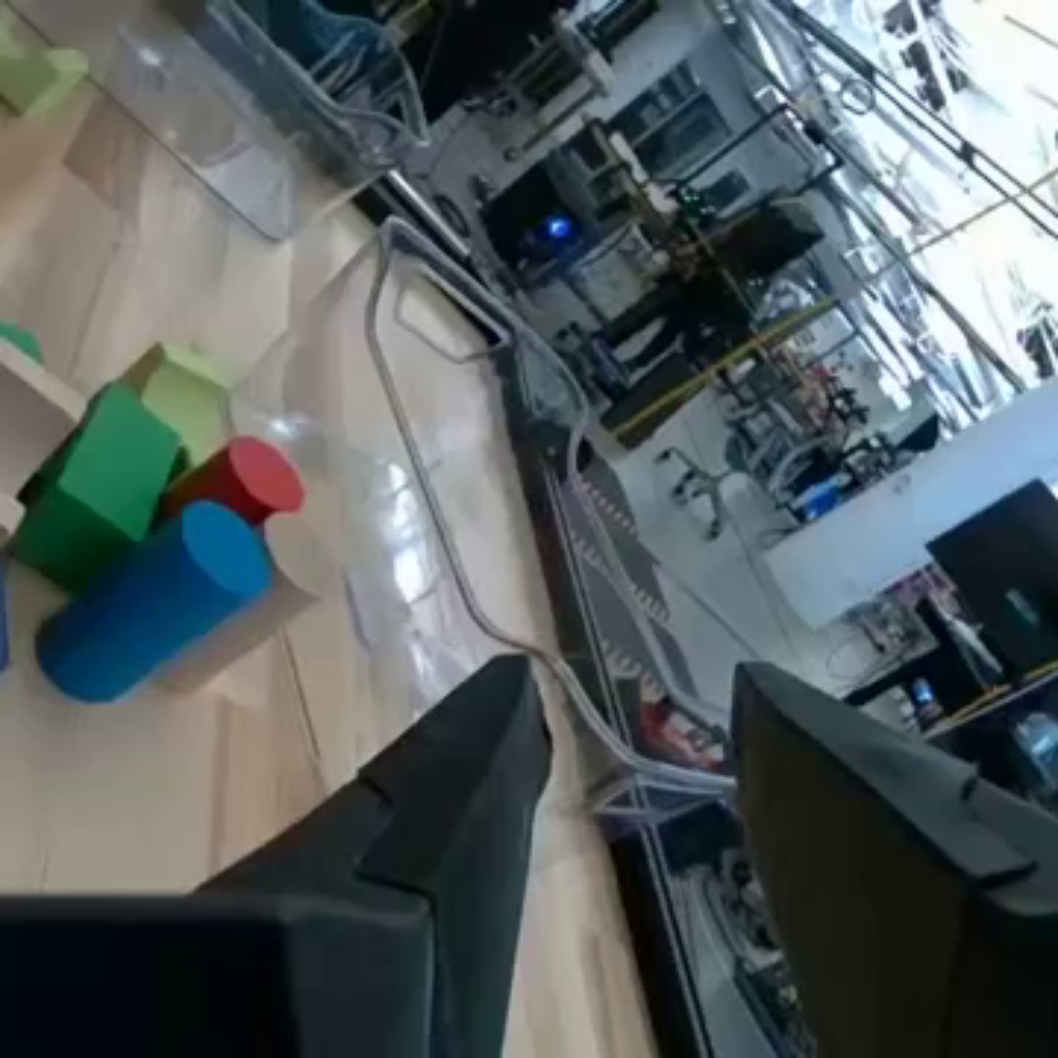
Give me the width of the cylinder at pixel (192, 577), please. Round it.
3 centimeters
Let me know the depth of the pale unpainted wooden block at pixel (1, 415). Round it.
25 centimeters
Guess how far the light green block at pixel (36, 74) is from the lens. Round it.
40 centimeters
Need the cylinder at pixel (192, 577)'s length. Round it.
7 centimeters
